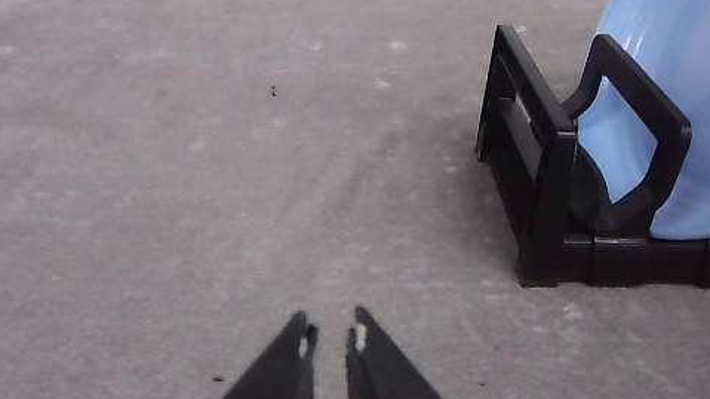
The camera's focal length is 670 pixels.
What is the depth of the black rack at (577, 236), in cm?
31.7
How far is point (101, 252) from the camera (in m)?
0.321
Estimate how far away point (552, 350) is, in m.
0.274
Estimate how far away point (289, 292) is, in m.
0.299
